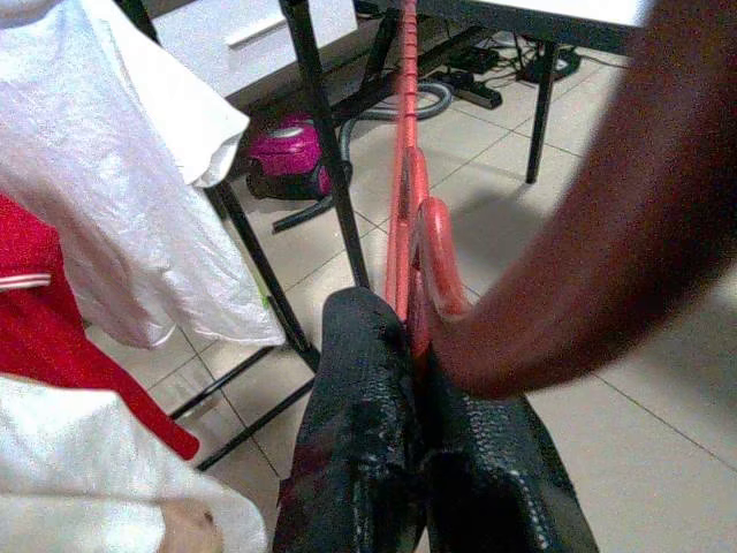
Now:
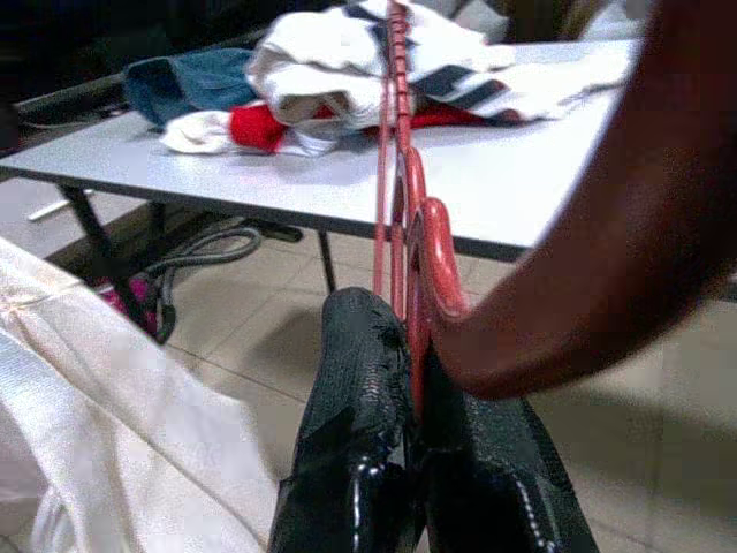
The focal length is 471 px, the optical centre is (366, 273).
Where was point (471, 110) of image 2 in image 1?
out of view
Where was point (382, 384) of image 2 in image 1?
on the gripper
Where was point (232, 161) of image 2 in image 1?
out of view
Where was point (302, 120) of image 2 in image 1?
out of view
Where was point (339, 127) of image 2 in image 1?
out of view
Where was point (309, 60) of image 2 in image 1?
out of view
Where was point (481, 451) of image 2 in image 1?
on the gripper
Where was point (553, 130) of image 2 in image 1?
out of view
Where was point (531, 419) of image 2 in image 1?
on the gripper
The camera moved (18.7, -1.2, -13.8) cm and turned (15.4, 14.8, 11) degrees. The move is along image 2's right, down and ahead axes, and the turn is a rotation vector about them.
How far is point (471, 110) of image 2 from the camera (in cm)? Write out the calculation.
Same point in image 1: out of view, so can't triangulate
Depth ≈ 49.3 cm
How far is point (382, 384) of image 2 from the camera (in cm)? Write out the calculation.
Same point in image 1: it moves with the camera, so can't triangulate
Depth ≈ 6.3 cm
